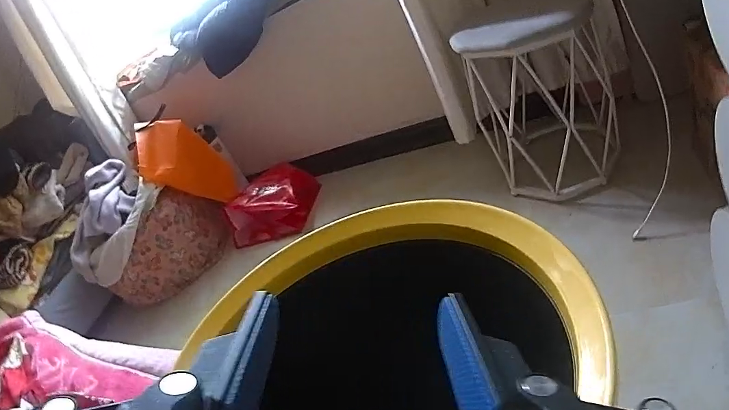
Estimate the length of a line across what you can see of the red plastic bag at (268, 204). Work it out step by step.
Physical size ≈ 36.2 cm
Endpoints: (227, 217), (319, 189)
Size in the image = √((319 - 227)² + (217 - 189)²) = 96 px
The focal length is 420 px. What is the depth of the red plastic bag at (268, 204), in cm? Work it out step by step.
Distance from the camera = focal length × physical size / size in the image = 420 × 36.2 / 96 = 158.4 cm
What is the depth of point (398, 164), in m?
1.47
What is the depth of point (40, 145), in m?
1.50
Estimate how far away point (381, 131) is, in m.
1.49
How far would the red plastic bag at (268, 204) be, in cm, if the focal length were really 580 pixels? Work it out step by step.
Distance from the camera = focal length × physical size / size in the image = 580 × 36.2 / 96 = 218.7 cm
